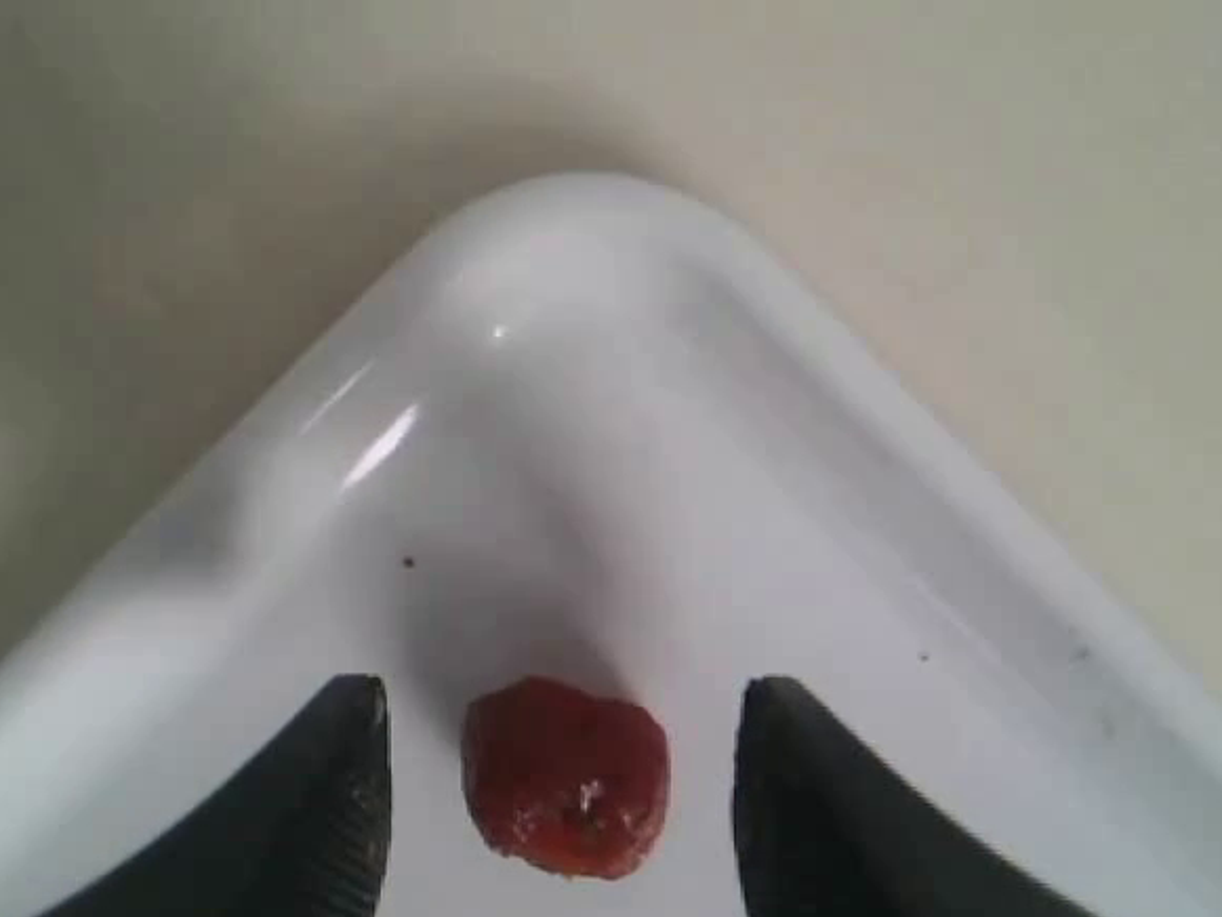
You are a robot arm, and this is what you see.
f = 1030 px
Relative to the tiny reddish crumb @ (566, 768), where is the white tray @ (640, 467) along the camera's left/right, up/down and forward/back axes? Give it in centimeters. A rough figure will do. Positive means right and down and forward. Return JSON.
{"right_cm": 1, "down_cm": -4, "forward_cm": 1}
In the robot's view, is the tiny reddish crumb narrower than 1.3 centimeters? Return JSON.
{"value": false}
